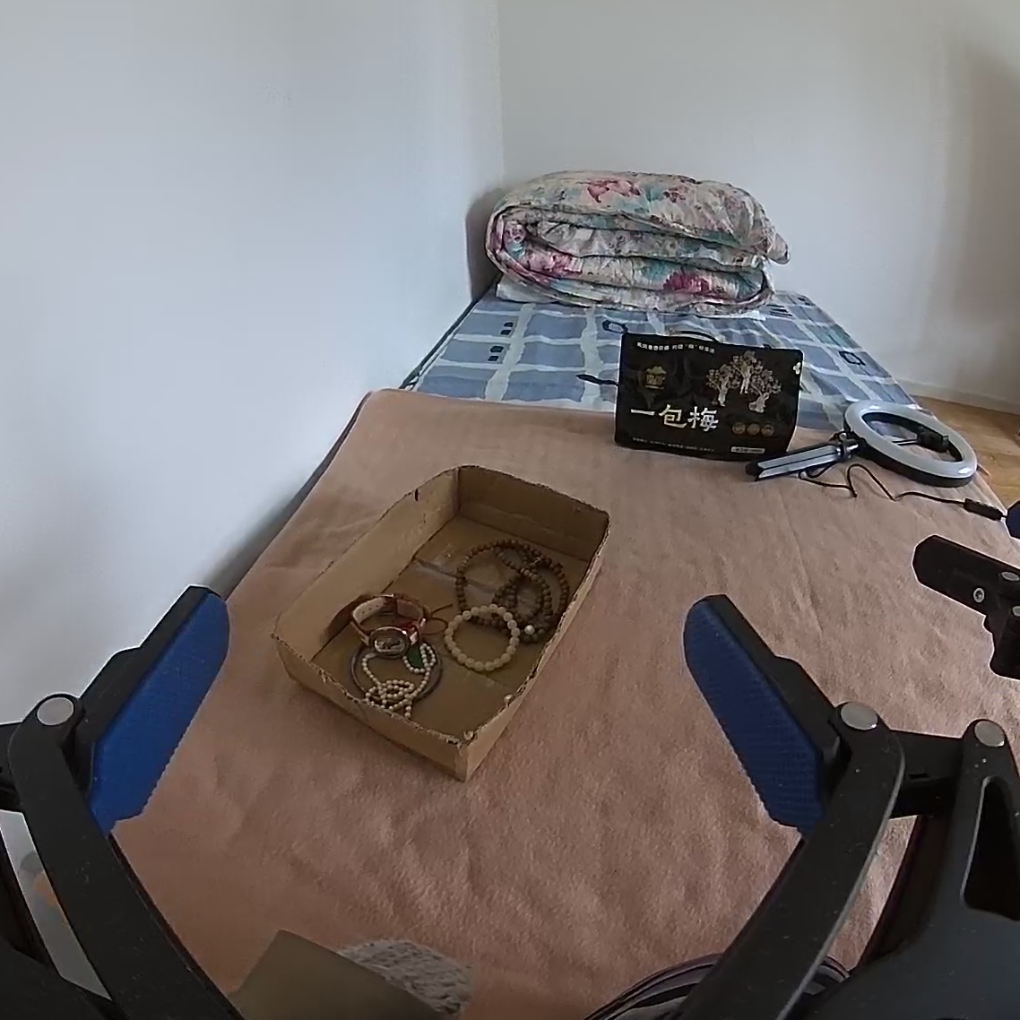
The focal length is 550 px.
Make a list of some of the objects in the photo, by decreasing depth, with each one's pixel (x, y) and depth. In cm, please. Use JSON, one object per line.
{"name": "folded floral quilt", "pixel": [638, 240], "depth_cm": 120.8}
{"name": "black snack bag", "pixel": [706, 398], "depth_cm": 62.8}
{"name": "brown cardboard box", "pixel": [416, 548], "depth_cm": 51.3}
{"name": "beaded bracelet", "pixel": [537, 622], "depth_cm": 43.5}
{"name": "beaded bracelet", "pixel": [397, 695], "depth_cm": 37.0}

